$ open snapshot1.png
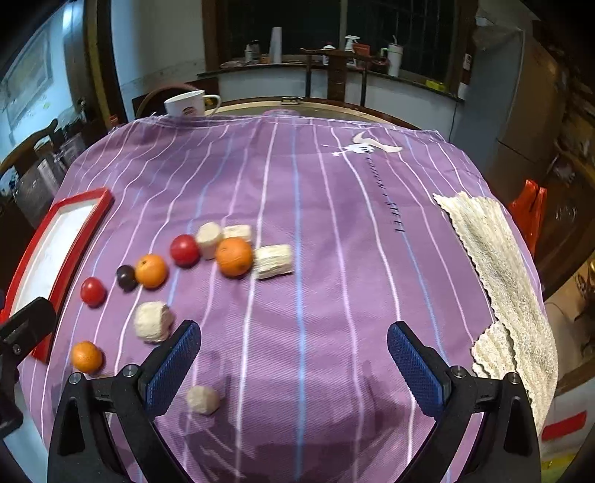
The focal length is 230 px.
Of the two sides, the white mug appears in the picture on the left.
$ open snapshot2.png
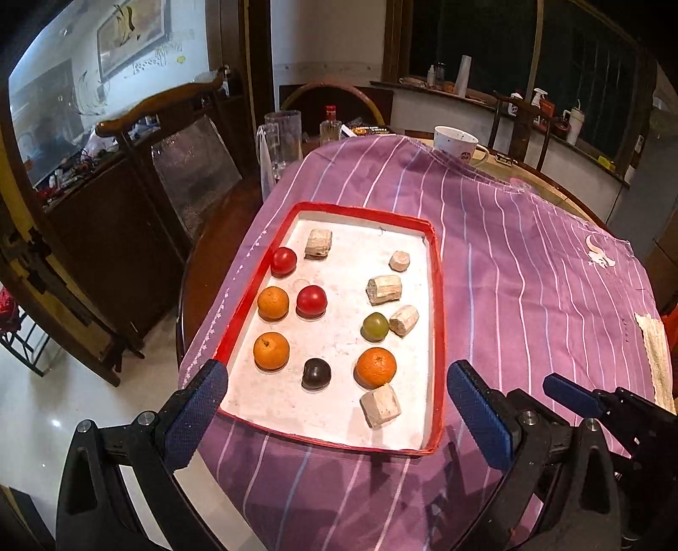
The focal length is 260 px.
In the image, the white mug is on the right.
